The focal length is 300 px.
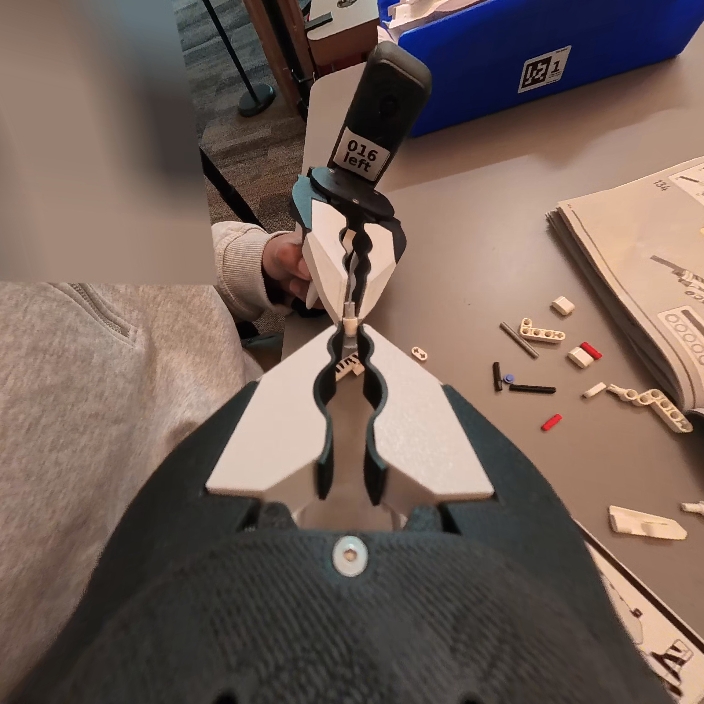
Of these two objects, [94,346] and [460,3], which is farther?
[460,3]

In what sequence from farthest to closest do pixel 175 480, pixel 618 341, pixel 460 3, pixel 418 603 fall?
pixel 460 3 > pixel 618 341 > pixel 175 480 > pixel 418 603

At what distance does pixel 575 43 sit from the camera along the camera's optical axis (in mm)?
277

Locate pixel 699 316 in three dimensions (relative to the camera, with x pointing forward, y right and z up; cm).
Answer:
(20.1, 23.7, 2.4)

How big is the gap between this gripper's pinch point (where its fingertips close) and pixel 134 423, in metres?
0.191

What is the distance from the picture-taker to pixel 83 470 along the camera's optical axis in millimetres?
183

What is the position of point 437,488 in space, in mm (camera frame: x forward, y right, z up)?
(64, 19, -30)

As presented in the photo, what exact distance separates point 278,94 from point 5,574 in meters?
2.295

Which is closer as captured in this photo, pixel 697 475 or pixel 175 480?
pixel 175 480

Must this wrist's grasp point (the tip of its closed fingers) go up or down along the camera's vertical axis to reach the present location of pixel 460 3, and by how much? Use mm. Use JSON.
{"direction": "up", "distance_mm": 288}

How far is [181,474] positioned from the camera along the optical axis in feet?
0.219

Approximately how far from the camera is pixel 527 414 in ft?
0.753

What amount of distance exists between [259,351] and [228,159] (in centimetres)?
173.6

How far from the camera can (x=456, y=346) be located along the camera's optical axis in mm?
263

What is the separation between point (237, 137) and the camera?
171.4 cm

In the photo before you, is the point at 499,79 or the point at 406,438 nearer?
the point at 406,438

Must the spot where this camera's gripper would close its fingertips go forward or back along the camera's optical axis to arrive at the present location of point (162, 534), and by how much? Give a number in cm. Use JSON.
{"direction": "back", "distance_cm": 9.7}

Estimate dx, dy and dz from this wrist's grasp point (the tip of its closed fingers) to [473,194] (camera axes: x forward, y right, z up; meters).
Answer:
(0.157, 0.127, 0.151)

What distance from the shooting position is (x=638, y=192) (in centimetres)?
25.2

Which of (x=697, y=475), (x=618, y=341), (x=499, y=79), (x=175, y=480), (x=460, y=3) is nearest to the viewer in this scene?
(x=175, y=480)

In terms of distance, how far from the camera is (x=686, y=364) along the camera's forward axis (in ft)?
0.636

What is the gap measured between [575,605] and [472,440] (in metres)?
0.034

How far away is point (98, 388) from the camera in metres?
0.200

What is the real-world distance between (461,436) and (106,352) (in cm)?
24.4

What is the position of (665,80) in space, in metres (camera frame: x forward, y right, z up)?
(0.289, 0.307, 0.266)

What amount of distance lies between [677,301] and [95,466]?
41.1 cm

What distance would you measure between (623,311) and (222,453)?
0.293 meters
